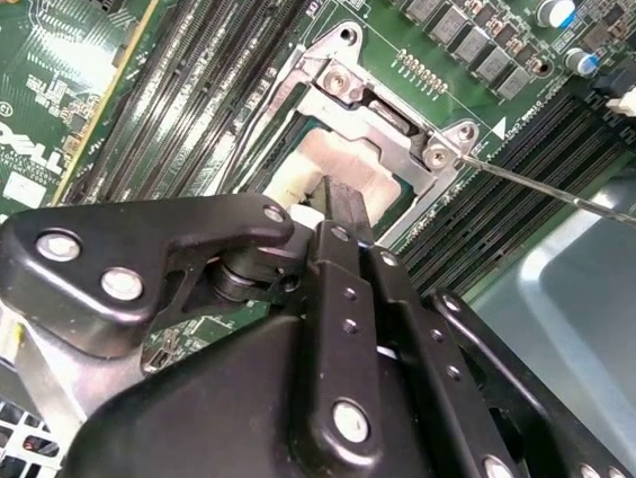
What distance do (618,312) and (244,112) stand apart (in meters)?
0.148

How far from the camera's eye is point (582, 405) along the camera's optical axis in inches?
5.90

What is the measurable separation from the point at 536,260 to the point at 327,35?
0.422 feet

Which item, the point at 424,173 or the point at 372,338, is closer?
the point at 372,338

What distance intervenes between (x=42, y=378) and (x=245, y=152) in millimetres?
110

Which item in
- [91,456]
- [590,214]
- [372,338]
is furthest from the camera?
[590,214]

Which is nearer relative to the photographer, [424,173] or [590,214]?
[424,173]

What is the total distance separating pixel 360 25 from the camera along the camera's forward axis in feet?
0.470

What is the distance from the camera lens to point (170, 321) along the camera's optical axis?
0.096 metres

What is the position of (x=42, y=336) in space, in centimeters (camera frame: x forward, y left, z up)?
(6.6, 4.2, -1.5)

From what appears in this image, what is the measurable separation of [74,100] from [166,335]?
0.109 meters

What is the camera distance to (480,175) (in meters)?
0.176

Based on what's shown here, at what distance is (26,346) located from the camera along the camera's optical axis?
6.7cm

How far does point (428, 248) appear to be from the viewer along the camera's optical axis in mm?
191

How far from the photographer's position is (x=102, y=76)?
0.478 feet

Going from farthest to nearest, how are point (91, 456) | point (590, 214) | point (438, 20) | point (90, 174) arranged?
point (590, 214)
point (90, 174)
point (438, 20)
point (91, 456)

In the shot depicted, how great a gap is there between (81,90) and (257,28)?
0.064 m

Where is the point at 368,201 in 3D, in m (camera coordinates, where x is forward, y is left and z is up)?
(0.169, -0.019, 0.014)

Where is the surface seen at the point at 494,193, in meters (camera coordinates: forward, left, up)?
(0.179, -0.070, 0.018)

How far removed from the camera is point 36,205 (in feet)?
0.557

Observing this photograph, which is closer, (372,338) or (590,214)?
(372,338)

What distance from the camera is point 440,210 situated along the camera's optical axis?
18.2 centimetres
